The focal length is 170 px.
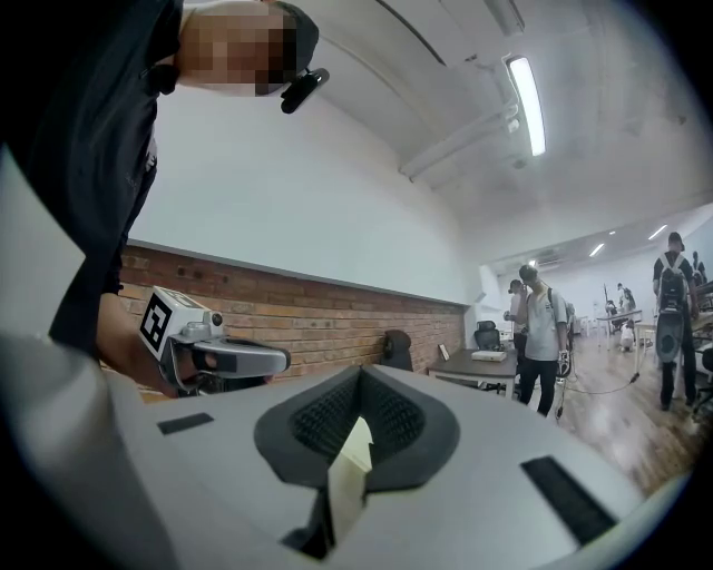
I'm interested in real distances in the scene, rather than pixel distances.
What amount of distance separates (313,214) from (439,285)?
1.432 meters

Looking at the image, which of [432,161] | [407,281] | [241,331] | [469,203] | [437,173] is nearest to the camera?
[241,331]

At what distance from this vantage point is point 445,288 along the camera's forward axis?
1782 millimetres

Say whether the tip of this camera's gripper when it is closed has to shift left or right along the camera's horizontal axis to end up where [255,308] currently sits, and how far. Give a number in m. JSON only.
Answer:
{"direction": "left", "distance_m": 0.469}

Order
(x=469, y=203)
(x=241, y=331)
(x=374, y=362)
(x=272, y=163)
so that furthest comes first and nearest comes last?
1. (x=469, y=203)
2. (x=374, y=362)
3. (x=272, y=163)
4. (x=241, y=331)

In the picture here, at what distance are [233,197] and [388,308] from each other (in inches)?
46.91

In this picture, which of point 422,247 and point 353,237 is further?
point 422,247

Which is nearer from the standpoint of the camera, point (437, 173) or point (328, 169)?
point (328, 169)

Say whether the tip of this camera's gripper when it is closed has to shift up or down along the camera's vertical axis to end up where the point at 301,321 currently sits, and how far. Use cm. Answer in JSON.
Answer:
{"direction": "down", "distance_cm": 14.6}

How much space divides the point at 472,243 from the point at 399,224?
204.5 centimetres

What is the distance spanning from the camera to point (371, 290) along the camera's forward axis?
110.3 centimetres

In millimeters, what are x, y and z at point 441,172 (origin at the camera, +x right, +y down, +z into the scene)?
(1125, -1507, 1917)

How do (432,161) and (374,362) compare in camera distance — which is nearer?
(374,362)

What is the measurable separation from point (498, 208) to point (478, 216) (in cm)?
38.3

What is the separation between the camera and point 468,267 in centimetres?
256.2

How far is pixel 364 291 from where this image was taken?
3.831 feet

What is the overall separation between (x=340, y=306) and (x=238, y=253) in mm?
624

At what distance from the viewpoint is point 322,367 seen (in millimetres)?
861

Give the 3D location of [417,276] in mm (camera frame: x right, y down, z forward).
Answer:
(499, -54, 1398)

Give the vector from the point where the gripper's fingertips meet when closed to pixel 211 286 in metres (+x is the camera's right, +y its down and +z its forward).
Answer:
(-0.630, -0.037, 0.487)

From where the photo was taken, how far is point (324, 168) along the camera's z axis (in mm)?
946

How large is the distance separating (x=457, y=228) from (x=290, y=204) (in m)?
2.915

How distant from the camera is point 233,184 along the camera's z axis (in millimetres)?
582

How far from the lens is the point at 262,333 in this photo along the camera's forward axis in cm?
70.6

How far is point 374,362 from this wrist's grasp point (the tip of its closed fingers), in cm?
112.6

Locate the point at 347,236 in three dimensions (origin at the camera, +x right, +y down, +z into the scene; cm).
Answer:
(-6.8, -27.1, 96.5)

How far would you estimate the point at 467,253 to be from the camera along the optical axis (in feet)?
8.610
